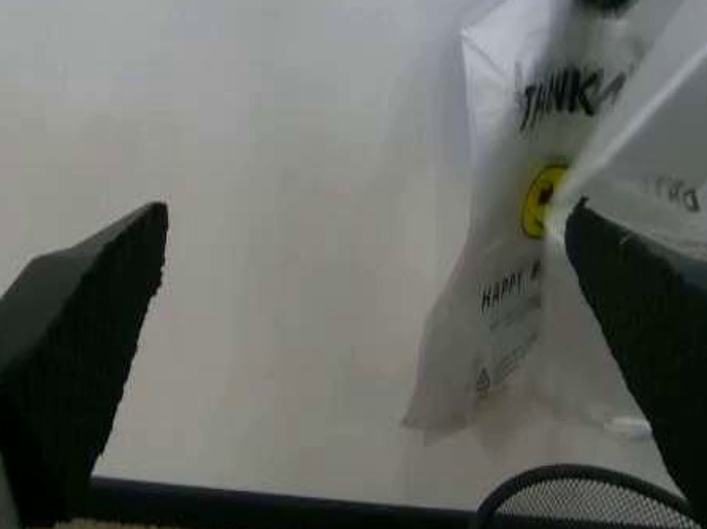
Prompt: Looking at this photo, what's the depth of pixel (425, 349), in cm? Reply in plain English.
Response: Along the camera's viewing axis, pixel (425, 349) is 48.5 cm out.

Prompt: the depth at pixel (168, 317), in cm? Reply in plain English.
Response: From the lens, pixel (168, 317) is about 57.9 cm away.

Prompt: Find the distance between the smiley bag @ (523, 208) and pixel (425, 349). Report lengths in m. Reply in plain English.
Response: Taking depth into account, the smiley bag @ (523, 208) and pixel (425, 349) are 0.145 m apart.

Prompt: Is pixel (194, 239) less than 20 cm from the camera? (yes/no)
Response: no

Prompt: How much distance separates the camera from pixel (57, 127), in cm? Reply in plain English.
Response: In this image, the depth of pixel (57, 127) is roughly 51.1 cm.

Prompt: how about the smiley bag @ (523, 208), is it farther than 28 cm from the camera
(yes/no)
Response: yes

